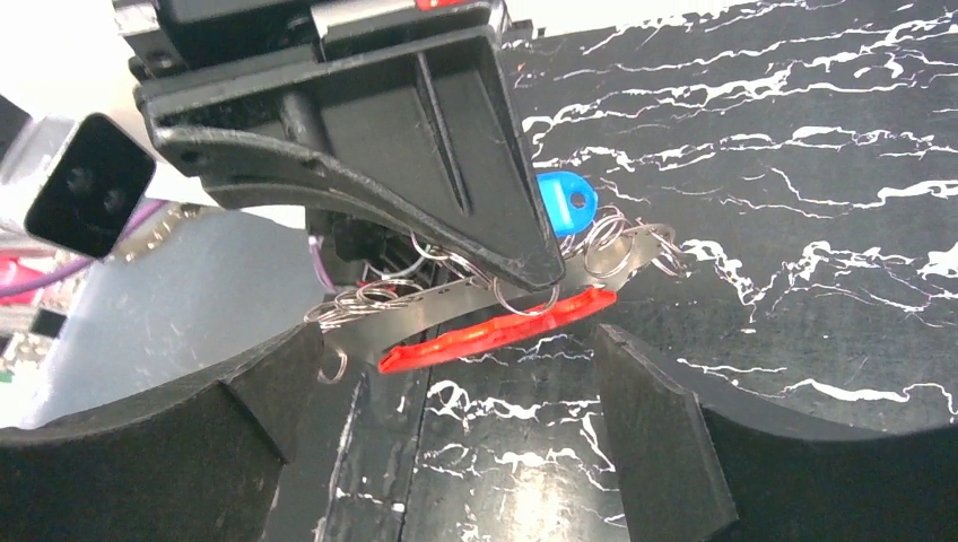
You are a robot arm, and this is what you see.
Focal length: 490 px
fingertips → the tiny blue-headed key: 2.3 inches
